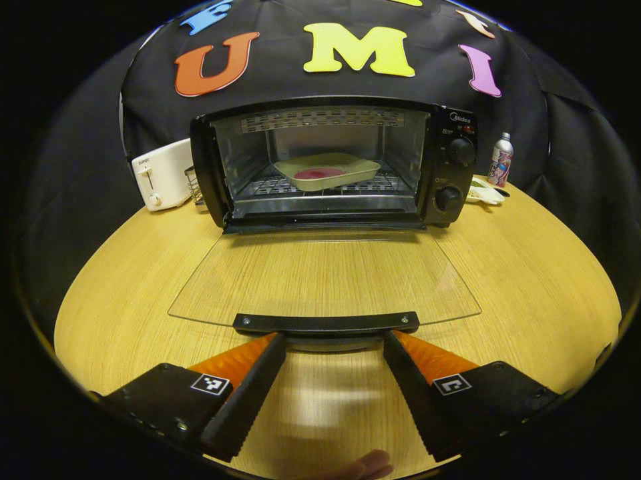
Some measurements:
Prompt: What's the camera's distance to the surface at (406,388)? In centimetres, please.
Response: 8.0 cm

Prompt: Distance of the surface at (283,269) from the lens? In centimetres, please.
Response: 22.9 cm

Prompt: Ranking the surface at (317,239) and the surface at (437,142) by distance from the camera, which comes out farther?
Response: the surface at (317,239)

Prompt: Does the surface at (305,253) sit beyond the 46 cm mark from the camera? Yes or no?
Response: no

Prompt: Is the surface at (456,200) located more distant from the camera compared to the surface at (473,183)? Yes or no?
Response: no

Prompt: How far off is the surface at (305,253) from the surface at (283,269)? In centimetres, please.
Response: 3.6 cm

